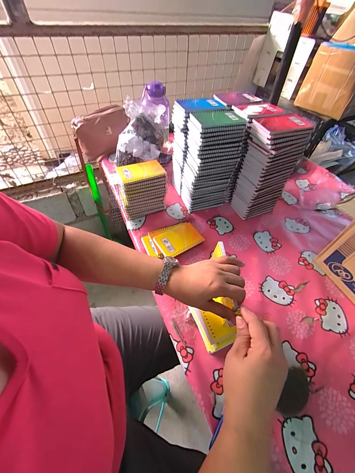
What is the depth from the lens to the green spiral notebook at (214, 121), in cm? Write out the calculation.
Opposite edges: (192, 123), (245, 119)
True size parallel to the image plane ≈ 14.0 cm
Size in pixels = √((245 − 192)² + (123 − 119)²) = 53 px
Focal length ≈ 200 px
Depth = focal length × true size / size in pixels = 200 × 14.0 / 53 = 52.8 cm
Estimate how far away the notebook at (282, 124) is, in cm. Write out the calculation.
Opposite edges: (251, 129), (312, 122)
True size parallel to the image plane ≈ 15.9 cm
Size in pixels = √((312 − 251)² + (129 − 122)²) = 61 px
Depth = focal length × true size / size in pixels = 200 × 15.9 / 61 = 52.1 cm
